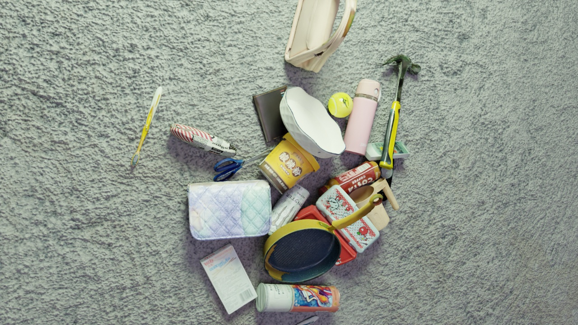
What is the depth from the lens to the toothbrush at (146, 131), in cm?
92.9
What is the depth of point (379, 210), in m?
1.09
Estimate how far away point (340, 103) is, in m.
1.05
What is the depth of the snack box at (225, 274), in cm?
102.5
